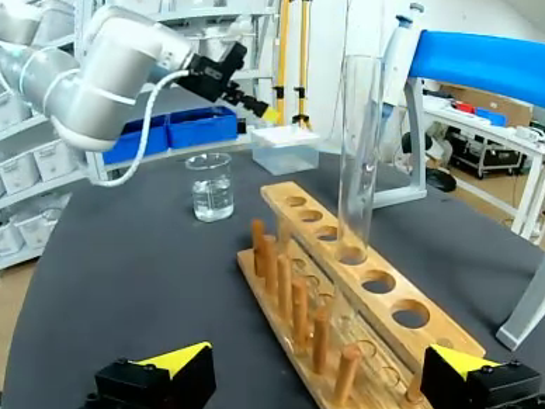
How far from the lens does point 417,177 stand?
44.7cm

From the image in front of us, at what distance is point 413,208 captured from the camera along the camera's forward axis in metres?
0.42

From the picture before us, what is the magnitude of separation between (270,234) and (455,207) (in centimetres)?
31.1

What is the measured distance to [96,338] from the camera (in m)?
0.23

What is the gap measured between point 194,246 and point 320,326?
244 millimetres

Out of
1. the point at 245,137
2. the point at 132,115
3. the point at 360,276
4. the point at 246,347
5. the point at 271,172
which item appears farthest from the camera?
the point at 132,115

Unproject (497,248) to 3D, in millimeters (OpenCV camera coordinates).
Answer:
(304, 51, 314)

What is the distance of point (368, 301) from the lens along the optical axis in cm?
15.0

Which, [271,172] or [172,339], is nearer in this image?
[172,339]

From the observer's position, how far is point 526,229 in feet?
4.33

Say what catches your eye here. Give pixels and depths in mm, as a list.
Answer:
- tube (357, 155): 152 mm

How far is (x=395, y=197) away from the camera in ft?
1.43

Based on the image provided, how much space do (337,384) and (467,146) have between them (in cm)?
330.6

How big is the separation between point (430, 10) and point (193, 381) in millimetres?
3662

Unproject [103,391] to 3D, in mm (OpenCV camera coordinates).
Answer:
(-58, 56, 70)

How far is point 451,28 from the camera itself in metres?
2.59

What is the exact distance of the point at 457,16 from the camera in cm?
253.5

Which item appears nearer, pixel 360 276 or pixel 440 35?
pixel 360 276
